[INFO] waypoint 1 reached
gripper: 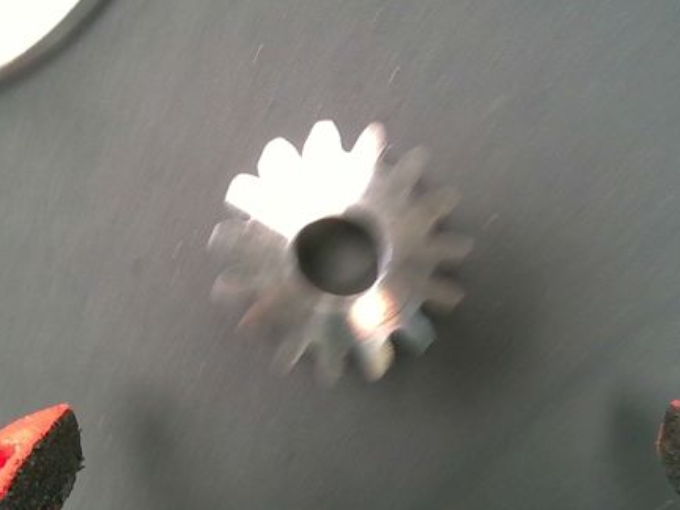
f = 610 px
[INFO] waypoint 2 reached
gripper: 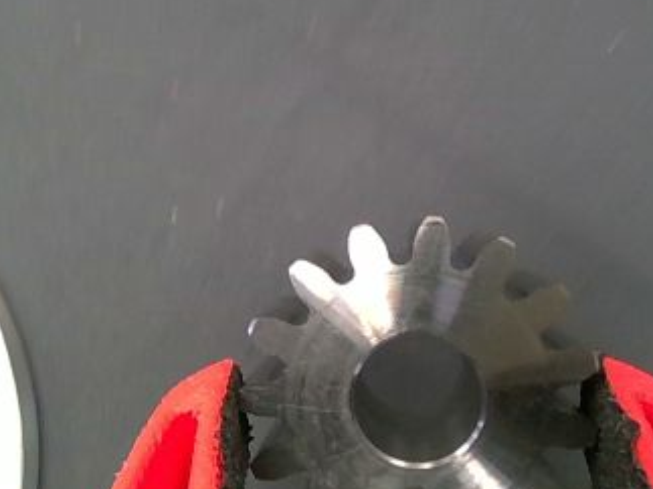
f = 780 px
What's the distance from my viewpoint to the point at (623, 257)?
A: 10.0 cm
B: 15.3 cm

B

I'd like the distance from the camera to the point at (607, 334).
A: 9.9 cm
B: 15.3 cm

B

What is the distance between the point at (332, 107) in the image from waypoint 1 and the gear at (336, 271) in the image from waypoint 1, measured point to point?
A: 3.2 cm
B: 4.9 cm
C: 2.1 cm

A

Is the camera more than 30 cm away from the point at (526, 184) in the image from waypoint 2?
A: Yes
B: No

B

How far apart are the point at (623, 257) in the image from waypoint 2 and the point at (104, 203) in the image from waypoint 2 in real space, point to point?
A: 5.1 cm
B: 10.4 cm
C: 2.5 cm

B

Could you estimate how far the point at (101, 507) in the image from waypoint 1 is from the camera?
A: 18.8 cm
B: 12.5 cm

B

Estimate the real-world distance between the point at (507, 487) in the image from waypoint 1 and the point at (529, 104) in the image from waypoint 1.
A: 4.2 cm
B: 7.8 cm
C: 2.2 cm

B

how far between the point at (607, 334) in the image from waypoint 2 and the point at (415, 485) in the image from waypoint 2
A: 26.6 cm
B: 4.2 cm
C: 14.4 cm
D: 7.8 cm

D

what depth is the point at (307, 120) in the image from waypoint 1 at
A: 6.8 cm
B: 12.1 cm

B

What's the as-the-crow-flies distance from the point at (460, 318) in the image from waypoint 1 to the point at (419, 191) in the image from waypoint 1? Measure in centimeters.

2.7 cm

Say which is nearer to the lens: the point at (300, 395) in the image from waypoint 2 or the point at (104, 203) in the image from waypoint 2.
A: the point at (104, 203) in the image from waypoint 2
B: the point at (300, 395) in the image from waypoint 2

B

